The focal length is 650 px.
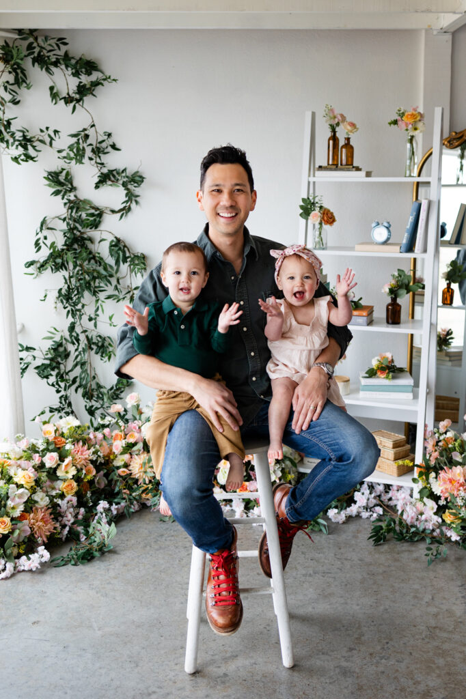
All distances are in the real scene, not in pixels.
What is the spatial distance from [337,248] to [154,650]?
7.05ft

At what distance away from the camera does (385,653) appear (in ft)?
7.12

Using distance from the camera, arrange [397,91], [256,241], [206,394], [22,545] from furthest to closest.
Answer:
[397,91] > [22,545] > [256,241] > [206,394]

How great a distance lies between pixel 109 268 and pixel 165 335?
73.5 inches

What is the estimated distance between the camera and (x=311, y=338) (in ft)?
7.39

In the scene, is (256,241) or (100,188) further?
(100,188)

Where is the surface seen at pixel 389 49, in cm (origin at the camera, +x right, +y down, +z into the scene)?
(82, -159, 341)

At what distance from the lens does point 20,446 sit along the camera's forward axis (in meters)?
3.19

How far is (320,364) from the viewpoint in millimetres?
2223

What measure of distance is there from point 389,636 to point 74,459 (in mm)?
1688

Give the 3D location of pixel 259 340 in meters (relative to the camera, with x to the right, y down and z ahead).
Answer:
(0.09, -0.03, 2.23)

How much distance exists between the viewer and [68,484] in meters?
3.08

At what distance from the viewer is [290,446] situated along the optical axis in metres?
2.23

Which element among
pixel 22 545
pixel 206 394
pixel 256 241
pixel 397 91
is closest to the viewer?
pixel 206 394

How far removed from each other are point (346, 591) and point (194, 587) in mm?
827

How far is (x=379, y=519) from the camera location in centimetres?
311

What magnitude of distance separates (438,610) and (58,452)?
74.4 inches

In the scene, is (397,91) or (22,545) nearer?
(22,545)

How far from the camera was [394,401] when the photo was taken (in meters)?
3.19

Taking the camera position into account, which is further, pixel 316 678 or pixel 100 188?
pixel 100 188

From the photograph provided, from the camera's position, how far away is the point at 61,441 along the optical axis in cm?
323

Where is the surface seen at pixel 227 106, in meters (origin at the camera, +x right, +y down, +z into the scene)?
(-0.03, -1.35, 3.58)

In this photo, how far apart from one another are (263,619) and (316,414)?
33.8 inches
